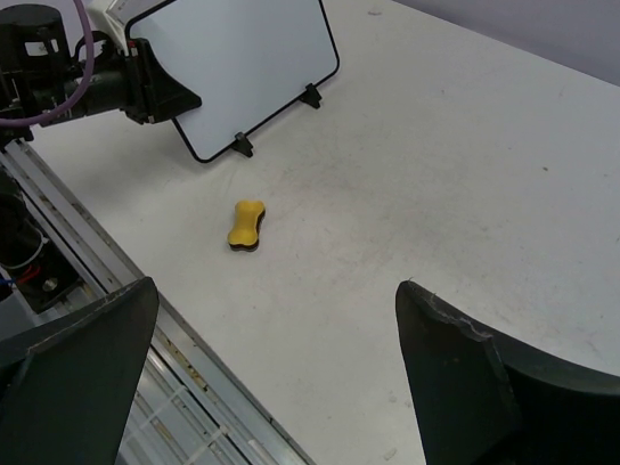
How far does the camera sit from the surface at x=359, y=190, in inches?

I'd say 24.6 inches.

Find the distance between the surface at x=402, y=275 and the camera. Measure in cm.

Close to 54.4 centimetres.

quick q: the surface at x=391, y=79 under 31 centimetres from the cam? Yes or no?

no

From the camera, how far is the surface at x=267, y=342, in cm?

I'd say 51.0 centimetres.

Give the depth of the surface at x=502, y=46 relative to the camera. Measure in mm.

776 millimetres.

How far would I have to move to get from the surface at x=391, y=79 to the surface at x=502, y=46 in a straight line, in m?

About 0.204 metres apart.

